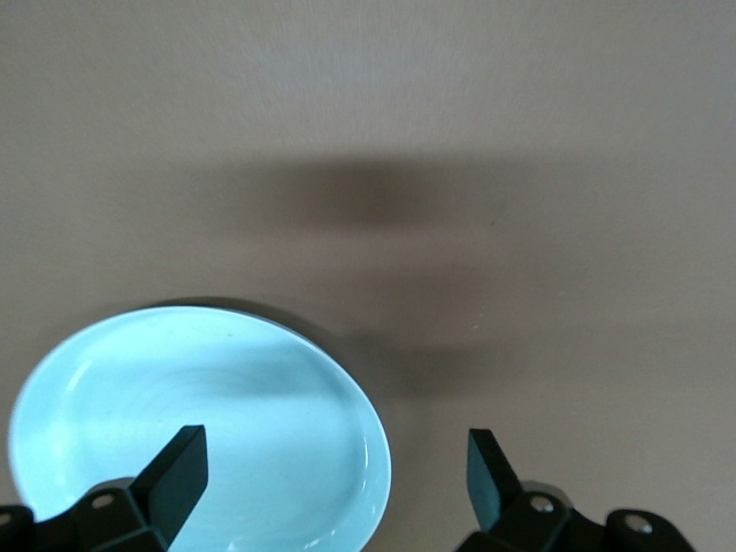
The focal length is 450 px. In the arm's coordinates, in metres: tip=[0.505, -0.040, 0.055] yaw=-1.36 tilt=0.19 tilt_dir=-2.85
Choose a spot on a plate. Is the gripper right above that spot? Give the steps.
Plate: pixel (270, 443)
Where the gripper would land: (345, 372)
Offset right in the image ~ -0.040 m
Offset up in the image ~ -0.046 m
Image right, in the arm's axes = (cos(yaw), sin(yaw)) = (cos(-1.36), sin(-1.36)) = (0.209, -0.978)
Image up, in the arm's axes = (-sin(yaw), cos(yaw)) = (0.978, 0.209)
Move = offset right * image right + offset up * image up = -0.040 * (0.209, -0.978) + (-0.046) * (0.978, 0.209) = (-0.053, 0.030) m
Target = tip + move = (0.505, -0.040) + (-0.053, 0.030) = (0.452, -0.010) m
Length of the move = sqrt((-0.053)**2 + 0.030**2) = 0.061 m
Lined up (within 0.02 m)? 0.061 >= 0.02, so no
